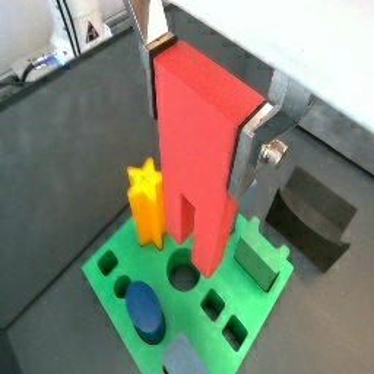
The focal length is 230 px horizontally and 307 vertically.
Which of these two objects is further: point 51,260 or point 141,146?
point 141,146

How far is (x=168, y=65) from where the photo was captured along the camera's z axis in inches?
5.43

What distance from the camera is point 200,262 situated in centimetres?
23.0

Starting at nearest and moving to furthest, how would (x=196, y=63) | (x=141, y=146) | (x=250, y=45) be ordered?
(x=250, y=45) → (x=196, y=63) → (x=141, y=146)

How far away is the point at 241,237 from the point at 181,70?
0.22 m

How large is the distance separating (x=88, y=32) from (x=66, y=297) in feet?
1.45

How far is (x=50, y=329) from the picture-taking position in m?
0.35

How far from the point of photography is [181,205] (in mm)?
209

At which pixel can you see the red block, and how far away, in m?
[203, 154], 0.144 m

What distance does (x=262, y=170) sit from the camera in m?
0.50

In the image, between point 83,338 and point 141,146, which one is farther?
point 141,146

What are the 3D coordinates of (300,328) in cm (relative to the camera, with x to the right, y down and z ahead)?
(18.3, 16.3, 35.3)

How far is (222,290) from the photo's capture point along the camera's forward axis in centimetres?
33.1

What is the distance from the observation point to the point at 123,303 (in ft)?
1.06

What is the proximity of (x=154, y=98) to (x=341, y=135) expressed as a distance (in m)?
0.51

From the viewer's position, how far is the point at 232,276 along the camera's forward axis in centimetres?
33.9

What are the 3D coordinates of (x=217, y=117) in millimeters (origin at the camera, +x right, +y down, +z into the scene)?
(18, -28, 121)

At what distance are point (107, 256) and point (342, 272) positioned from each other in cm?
40.0
